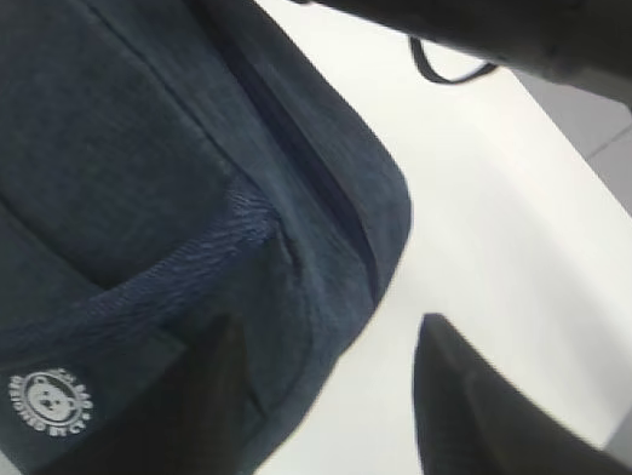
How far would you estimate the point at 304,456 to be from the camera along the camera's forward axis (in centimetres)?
31.5

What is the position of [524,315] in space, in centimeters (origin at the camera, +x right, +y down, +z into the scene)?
(15.7, 5.9, 45.5)

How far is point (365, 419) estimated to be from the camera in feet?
1.130

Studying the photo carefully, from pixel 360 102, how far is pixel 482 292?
17.7 cm

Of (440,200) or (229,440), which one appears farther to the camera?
(440,200)

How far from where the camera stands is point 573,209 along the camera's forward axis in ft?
1.840

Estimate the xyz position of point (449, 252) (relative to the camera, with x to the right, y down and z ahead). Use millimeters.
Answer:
(100, 11, 444)

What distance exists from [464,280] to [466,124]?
17.1 centimetres

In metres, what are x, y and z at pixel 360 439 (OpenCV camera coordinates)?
(0.024, 0.111, 0.337)

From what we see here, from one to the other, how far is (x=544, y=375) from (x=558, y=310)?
65 mm

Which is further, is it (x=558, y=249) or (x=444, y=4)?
(x=558, y=249)

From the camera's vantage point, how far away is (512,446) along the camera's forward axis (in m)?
0.074

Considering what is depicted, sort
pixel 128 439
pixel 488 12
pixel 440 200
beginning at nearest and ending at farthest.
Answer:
pixel 128 439 → pixel 488 12 → pixel 440 200

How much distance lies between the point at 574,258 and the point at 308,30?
0.303 meters

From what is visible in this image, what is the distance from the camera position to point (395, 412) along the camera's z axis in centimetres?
35.8

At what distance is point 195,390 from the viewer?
0.090 m

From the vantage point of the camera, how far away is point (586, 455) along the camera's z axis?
0.237 ft

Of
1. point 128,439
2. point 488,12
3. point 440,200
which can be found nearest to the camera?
point 128,439

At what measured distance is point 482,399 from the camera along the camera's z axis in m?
0.086

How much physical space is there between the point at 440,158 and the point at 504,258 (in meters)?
0.097

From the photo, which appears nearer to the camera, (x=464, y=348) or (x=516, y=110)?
(x=464, y=348)

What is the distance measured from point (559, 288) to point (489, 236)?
7.6 centimetres

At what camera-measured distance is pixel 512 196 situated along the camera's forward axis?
0.520 meters
